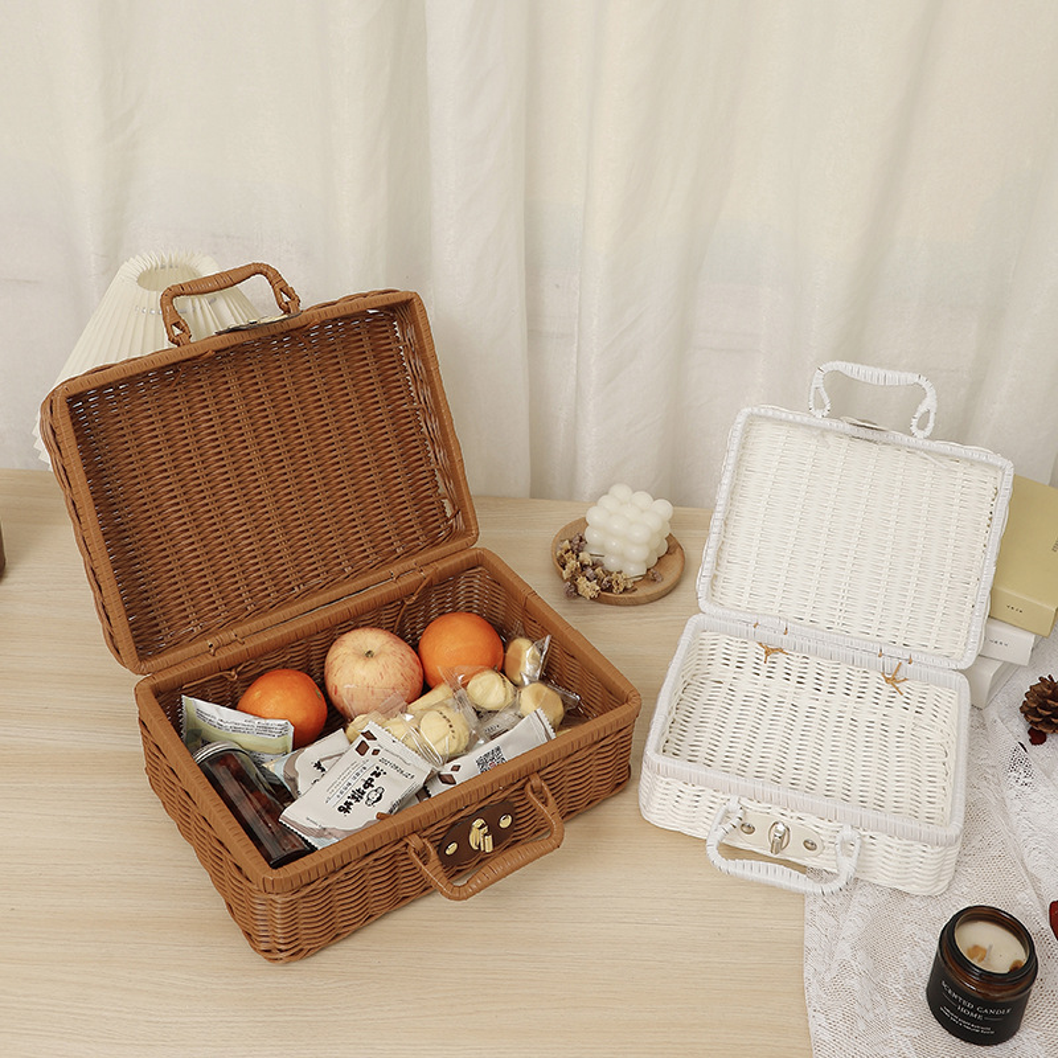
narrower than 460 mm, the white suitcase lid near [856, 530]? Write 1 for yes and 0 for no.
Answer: 1
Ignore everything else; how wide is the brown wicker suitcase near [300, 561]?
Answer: Around 264 mm across.
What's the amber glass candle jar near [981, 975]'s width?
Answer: Just about 79 mm.
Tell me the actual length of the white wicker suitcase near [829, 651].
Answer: 367 mm or so.
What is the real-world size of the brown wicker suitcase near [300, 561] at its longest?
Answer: It comes to about 462 mm.
